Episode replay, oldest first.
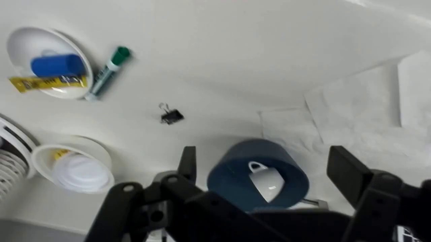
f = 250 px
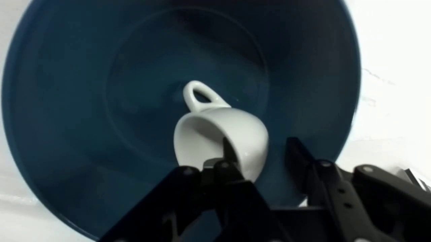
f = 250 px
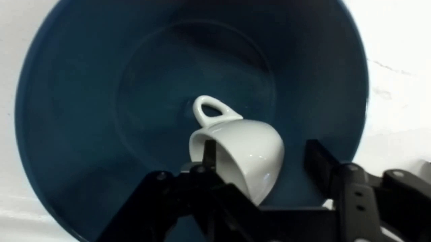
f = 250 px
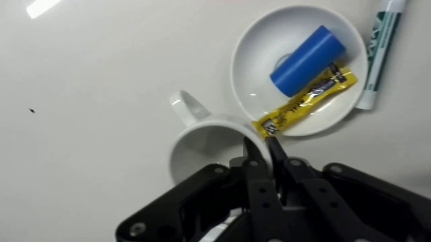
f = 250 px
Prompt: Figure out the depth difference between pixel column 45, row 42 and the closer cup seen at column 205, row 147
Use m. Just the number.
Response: 0.134

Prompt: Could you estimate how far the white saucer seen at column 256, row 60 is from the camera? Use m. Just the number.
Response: 0.246

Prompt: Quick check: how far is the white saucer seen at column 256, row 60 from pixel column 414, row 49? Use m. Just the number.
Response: 0.136

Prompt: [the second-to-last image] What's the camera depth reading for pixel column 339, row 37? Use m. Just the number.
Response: 0.129

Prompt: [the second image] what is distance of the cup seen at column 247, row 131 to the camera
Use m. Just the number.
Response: 0.158

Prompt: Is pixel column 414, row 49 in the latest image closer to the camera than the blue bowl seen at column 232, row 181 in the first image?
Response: yep

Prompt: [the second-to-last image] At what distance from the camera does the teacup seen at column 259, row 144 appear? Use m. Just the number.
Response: 0.155

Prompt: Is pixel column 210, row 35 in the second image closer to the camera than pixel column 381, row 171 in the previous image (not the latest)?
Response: yep

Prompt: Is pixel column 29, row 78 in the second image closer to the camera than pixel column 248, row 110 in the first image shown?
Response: yep

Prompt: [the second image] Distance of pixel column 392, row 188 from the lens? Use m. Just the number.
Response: 0.105

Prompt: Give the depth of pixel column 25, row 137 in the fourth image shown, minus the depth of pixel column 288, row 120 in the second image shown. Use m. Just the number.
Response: 0.195

